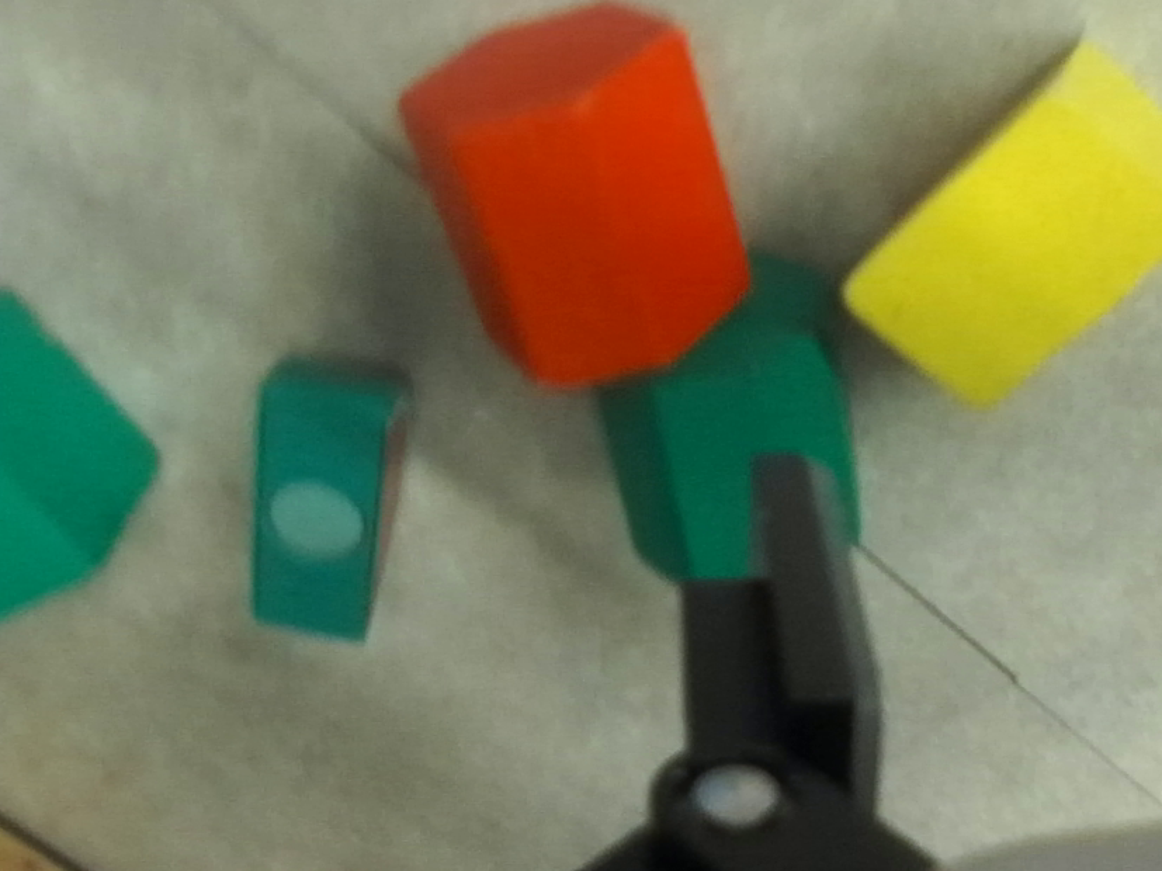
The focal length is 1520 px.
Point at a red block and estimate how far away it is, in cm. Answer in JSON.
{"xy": [559, 124], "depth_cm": 19.1}
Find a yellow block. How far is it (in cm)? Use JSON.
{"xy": [1074, 202], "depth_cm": 19.3}
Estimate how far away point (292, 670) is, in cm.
30.6
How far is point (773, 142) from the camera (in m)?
0.228
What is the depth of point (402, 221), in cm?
24.2
